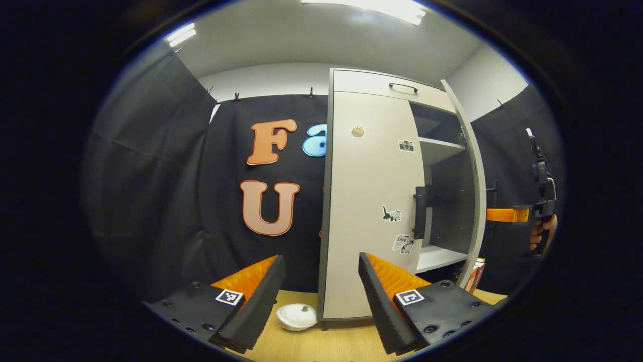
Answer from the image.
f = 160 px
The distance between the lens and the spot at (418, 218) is 12.5 in.
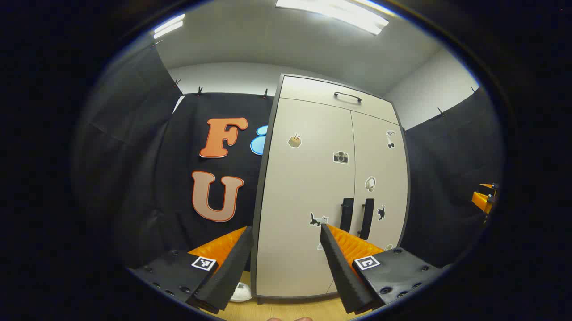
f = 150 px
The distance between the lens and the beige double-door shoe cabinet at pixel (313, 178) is 14.3 in.
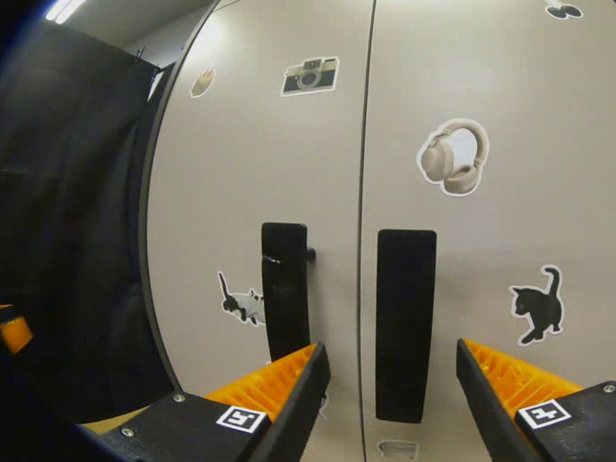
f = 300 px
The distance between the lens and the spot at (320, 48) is 7.7 in.
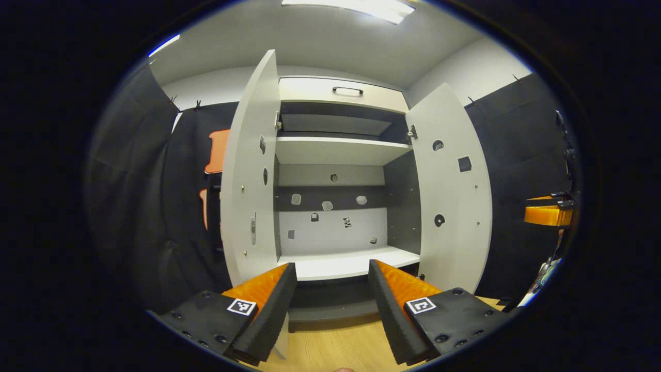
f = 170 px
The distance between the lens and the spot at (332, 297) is 20.3 in.
